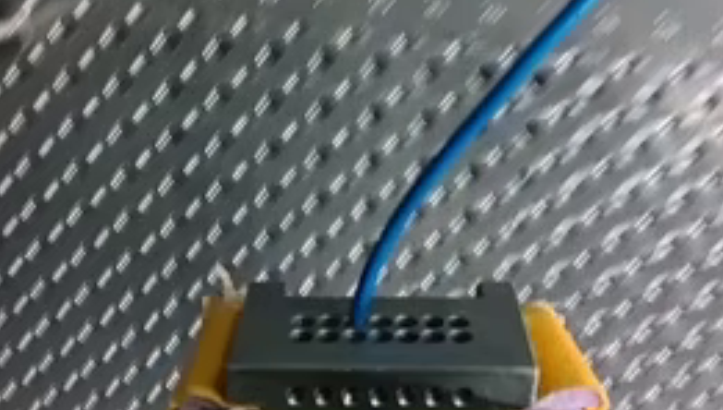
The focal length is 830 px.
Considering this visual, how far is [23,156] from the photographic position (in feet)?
1.138

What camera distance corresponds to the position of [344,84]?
1.036 feet

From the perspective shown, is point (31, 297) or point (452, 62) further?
point (31, 297)

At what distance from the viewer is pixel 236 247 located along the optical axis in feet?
1.157

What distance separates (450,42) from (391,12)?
24 mm

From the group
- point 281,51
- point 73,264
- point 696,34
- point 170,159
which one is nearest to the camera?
point 696,34

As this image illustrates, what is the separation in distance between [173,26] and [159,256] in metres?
0.101

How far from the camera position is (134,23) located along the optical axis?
0.316 metres

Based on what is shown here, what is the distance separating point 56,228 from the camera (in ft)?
1.180

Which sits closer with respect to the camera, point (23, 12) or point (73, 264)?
point (23, 12)

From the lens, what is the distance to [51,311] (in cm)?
37.9

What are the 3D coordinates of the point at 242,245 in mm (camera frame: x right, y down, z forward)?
(-50, 17, 352)

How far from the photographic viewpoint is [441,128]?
31.8cm

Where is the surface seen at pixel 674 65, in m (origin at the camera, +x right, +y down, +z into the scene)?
(0.111, -0.050, 0.297)

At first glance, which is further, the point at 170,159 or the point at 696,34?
the point at 170,159

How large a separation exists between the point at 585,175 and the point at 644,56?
4.9 centimetres

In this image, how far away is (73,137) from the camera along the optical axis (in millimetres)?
340

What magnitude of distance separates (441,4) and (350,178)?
0.254 feet

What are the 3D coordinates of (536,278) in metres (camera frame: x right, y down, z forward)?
(0.072, 0.030, 0.341)

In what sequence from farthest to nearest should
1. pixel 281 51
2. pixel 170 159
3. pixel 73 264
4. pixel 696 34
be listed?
pixel 73 264
pixel 170 159
pixel 281 51
pixel 696 34

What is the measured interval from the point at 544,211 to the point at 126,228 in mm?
174

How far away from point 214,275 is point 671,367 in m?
0.198

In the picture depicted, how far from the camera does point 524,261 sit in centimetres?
33.8
